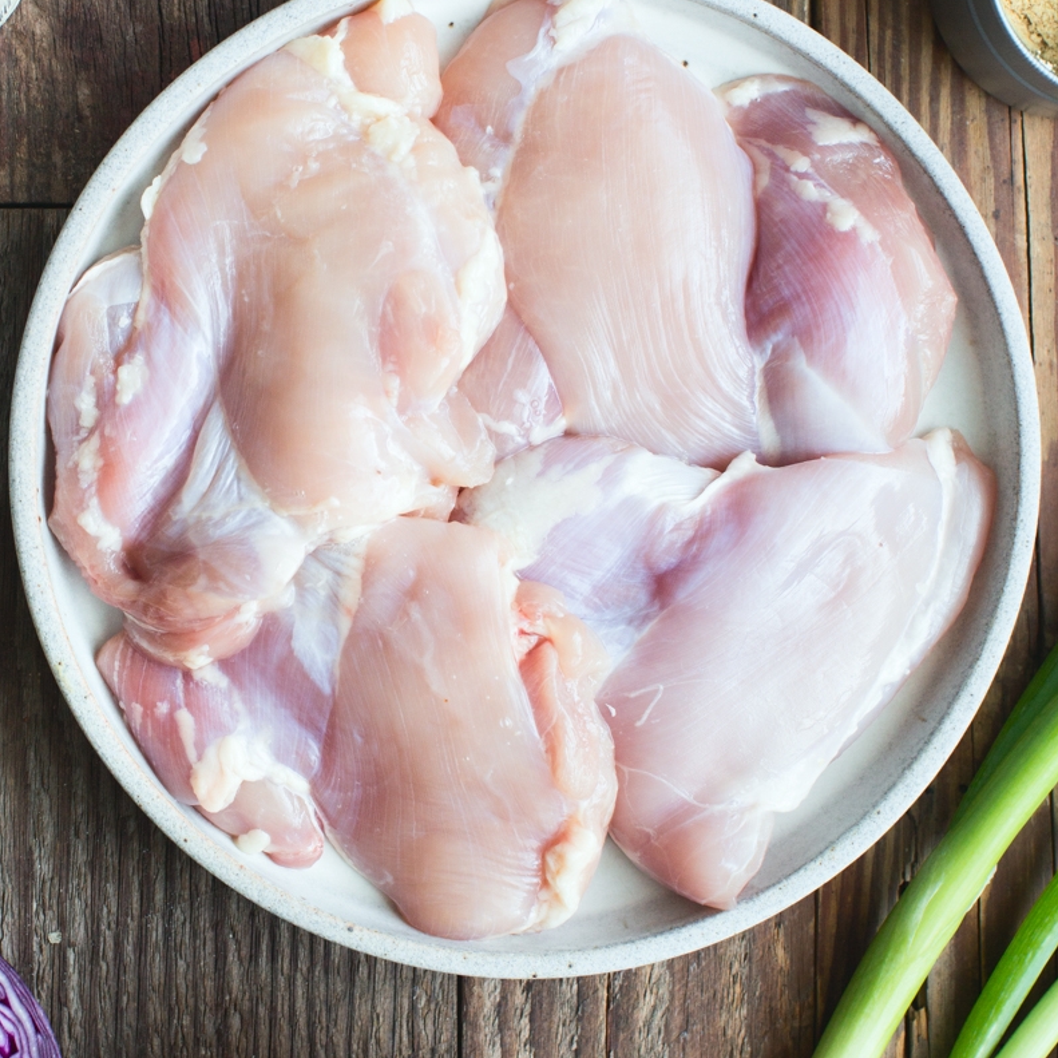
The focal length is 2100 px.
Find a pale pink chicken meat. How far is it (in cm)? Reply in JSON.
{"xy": [274, 340], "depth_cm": 49.5}
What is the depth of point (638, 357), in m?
0.508
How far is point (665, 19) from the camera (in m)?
0.518
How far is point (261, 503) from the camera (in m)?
0.497
